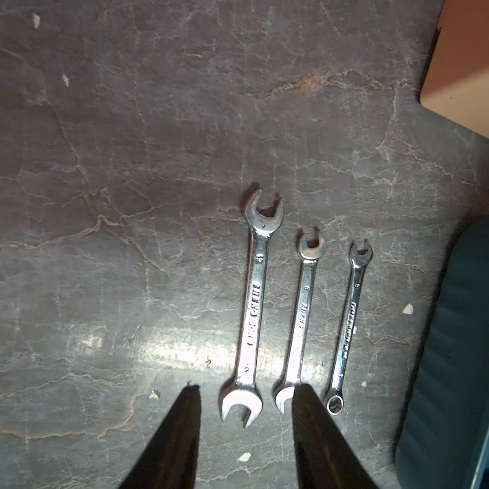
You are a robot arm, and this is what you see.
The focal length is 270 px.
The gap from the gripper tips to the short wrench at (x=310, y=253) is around eleven centimetres.
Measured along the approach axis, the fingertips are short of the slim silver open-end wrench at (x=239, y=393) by six centimetres.
